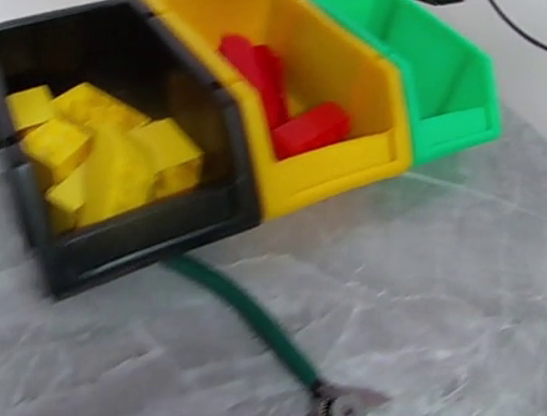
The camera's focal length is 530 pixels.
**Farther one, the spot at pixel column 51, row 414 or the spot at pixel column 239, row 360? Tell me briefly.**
The spot at pixel column 239, row 360 is further away.

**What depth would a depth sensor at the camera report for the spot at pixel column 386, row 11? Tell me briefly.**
It's 45 cm away.

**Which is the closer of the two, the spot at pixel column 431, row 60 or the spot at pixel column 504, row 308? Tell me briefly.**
It's the spot at pixel column 504, row 308.

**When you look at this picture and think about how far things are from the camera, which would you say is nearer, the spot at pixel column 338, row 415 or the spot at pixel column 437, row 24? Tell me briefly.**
The spot at pixel column 338, row 415, it seems.

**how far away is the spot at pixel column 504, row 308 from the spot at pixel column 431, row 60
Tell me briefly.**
That's roughly 23 cm.

